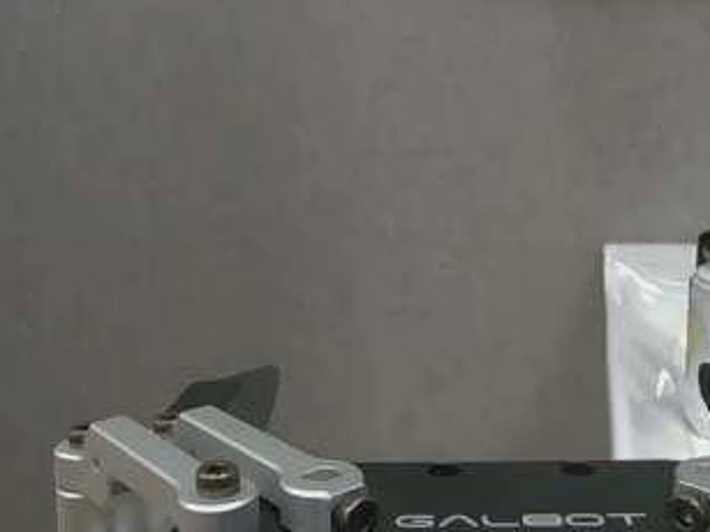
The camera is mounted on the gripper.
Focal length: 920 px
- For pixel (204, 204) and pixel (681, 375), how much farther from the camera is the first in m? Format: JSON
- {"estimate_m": 0.237}
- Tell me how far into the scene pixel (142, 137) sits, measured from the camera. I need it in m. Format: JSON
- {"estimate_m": 0.938}
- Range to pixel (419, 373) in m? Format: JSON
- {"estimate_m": 0.952}
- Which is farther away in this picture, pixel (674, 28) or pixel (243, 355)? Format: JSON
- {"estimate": "pixel (243, 355)"}
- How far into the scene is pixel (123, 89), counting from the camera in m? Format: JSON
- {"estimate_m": 0.926}
